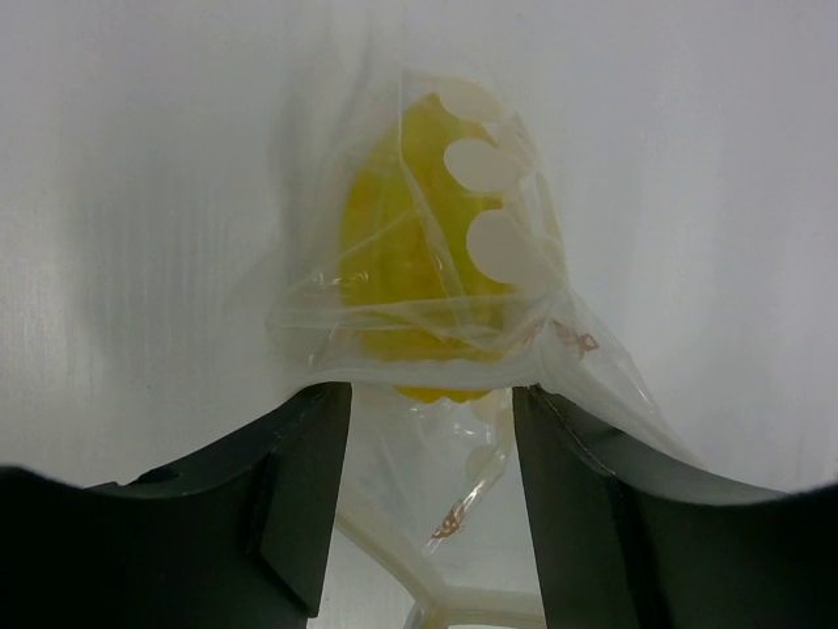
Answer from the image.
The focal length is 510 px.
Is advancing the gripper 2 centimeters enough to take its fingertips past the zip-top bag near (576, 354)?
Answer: nope
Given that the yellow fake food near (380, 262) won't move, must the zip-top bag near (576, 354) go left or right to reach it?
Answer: left
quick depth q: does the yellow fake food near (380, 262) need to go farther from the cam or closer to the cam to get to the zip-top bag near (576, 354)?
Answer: farther
